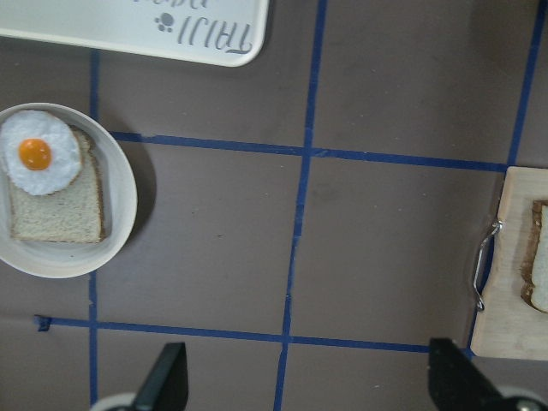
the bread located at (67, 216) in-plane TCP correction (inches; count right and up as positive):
-10.0, 0.7
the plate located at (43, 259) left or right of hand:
left
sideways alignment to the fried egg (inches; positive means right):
-10.6
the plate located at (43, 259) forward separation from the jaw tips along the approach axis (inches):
12.5
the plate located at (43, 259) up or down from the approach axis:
down
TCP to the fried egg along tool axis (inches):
11.0
